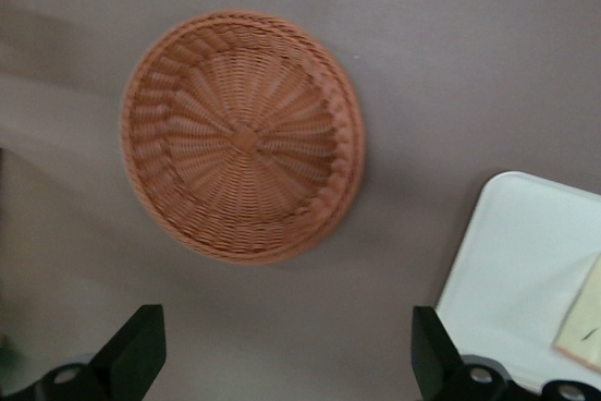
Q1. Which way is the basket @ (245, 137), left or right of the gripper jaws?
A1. left

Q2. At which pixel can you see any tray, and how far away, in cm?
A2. (515, 257), 52.1 centimetres

